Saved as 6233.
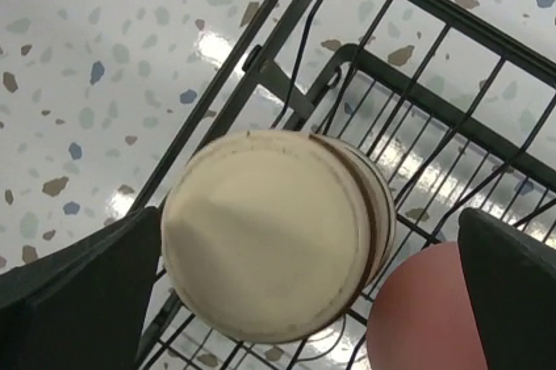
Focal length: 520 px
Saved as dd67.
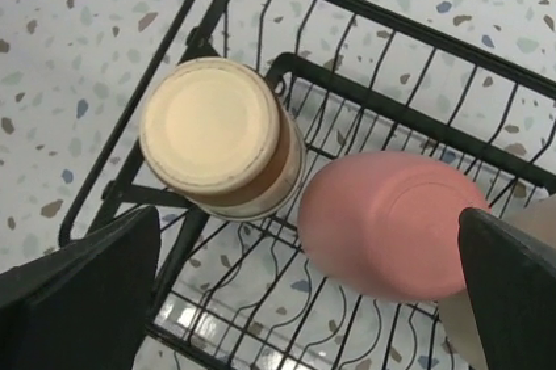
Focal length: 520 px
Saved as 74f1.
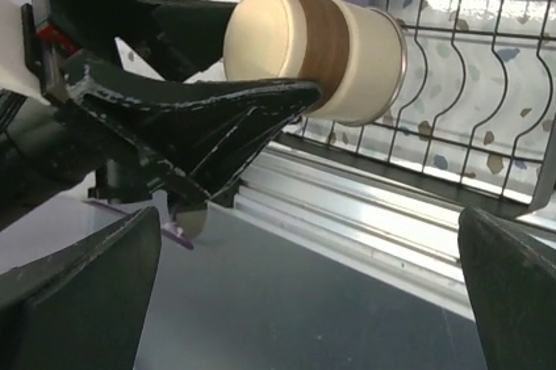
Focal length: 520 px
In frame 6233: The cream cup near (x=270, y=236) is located 1.2cm from the end effector's fingertips.
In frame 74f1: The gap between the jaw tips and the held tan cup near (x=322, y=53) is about 13.5cm.
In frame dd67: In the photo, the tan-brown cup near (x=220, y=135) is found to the left of the gripper.
